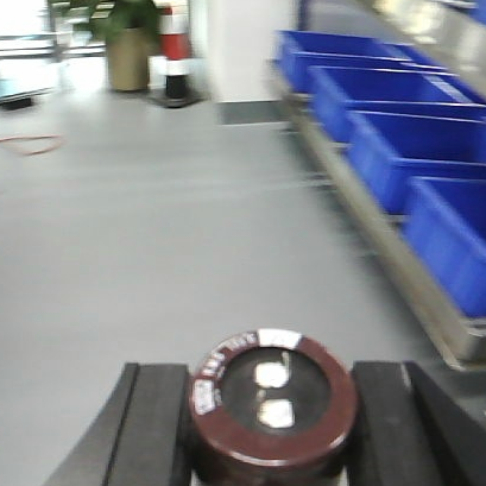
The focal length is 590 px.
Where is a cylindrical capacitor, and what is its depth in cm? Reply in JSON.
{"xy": [272, 414], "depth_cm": 10.9}
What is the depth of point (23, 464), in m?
1.299
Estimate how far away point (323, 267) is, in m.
1.986
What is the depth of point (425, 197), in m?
1.475
